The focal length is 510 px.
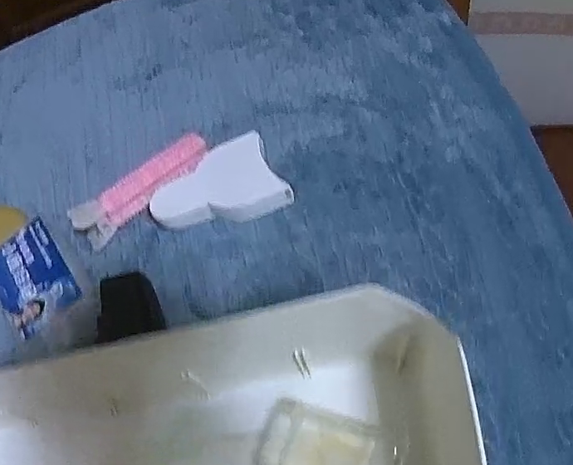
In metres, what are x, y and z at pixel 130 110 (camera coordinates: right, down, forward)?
(-0.115, -0.099, 0.380)

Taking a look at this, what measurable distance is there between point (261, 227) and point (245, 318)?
12.0 cm

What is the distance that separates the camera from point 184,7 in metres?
0.44

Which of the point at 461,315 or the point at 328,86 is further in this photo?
the point at 328,86

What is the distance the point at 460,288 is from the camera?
276mm

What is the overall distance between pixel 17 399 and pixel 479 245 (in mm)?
273

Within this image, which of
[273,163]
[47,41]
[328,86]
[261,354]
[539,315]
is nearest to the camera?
[261,354]

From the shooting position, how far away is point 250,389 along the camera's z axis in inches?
10.30

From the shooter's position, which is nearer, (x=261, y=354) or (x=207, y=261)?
(x=261, y=354)

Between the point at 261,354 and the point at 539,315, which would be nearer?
the point at 261,354

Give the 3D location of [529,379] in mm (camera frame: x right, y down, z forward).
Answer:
(133, 69, 246)

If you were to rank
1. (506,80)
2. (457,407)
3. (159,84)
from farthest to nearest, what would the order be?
1. (506,80)
2. (159,84)
3. (457,407)

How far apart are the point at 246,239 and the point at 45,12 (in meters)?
1.33

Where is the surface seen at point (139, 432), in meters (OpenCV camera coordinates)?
(-0.080, 0.109, 0.259)

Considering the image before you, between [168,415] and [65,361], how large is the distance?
0.08 metres

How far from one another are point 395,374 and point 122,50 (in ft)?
1.15

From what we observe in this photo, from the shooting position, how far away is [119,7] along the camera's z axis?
0.46 metres

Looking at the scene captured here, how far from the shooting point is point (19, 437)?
265 millimetres

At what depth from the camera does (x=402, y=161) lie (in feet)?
1.05

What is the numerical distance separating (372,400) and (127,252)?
0.18 metres

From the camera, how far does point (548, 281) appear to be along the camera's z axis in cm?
27.0

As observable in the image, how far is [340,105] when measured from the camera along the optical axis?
1.147 feet

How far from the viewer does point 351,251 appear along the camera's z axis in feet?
0.97
